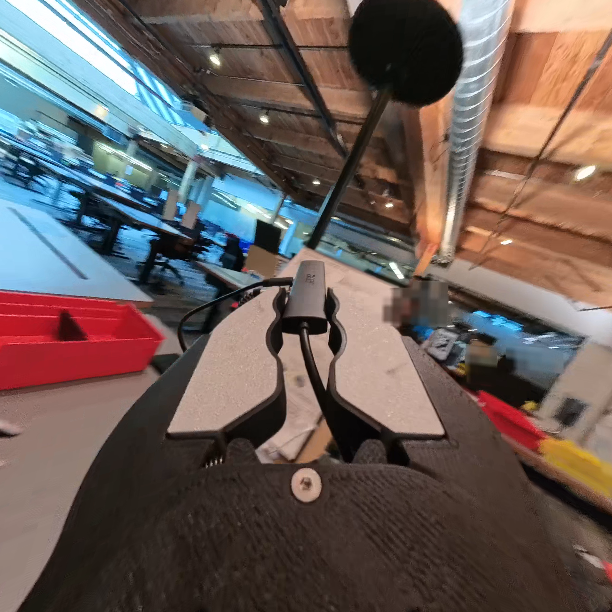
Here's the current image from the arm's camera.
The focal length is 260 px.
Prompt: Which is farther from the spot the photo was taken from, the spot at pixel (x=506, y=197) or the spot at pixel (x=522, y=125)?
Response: The spot at pixel (x=506, y=197)

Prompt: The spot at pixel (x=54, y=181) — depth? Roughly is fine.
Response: 4.6 m

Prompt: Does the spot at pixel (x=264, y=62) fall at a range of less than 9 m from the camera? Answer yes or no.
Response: Yes

